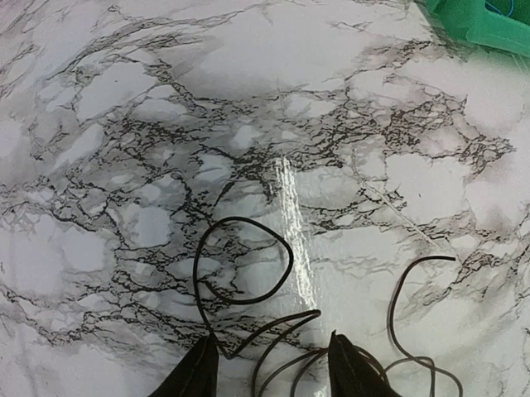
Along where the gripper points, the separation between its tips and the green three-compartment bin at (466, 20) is 0.122m.
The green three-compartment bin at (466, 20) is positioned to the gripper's right.
